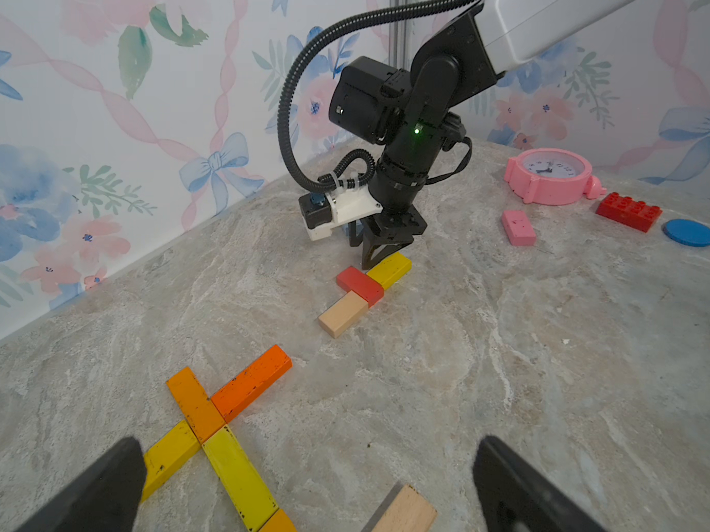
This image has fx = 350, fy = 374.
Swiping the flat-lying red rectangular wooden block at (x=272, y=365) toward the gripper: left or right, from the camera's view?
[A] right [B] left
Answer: [A]
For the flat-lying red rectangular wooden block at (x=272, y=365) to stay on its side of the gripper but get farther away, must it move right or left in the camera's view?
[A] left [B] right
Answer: [A]
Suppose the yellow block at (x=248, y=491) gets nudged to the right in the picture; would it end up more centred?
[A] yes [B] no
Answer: [A]
